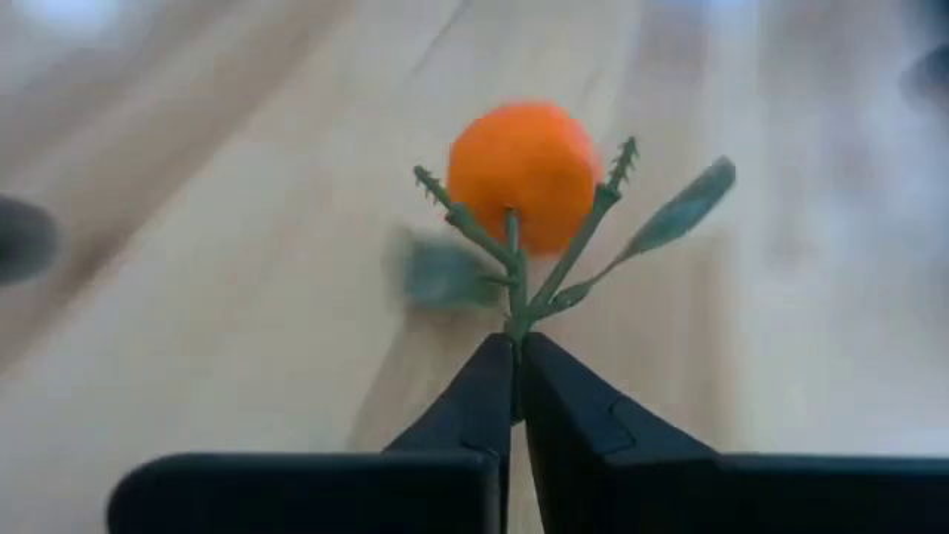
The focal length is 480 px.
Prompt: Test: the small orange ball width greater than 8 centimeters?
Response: nope

